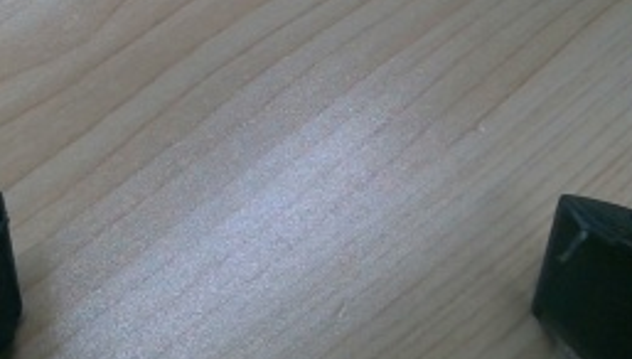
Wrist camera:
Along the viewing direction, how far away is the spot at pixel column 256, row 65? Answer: roughly 0.120 m
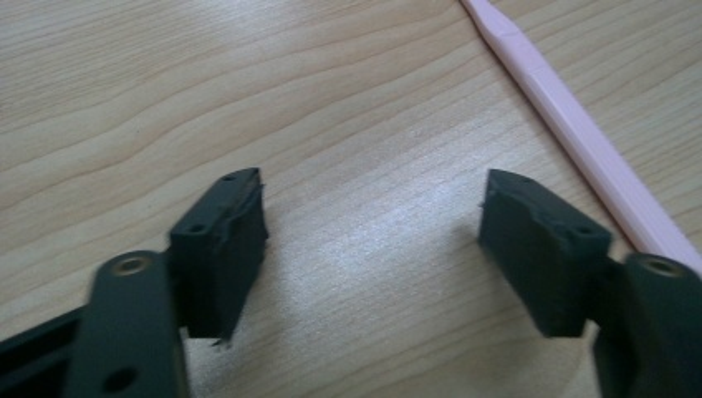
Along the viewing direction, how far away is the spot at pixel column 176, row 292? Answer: roughly 0.065 m
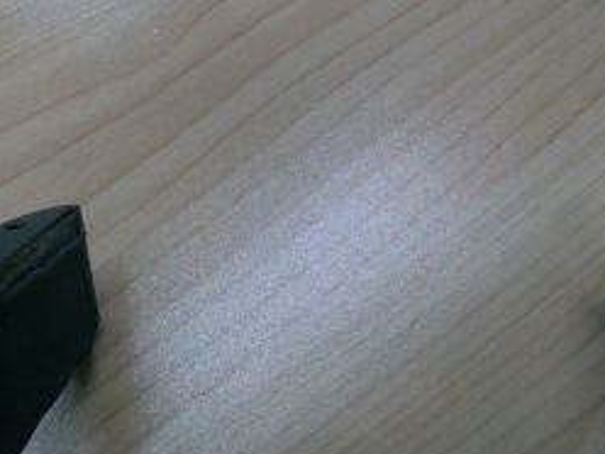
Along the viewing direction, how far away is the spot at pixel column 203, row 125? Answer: roughly 0.114 m
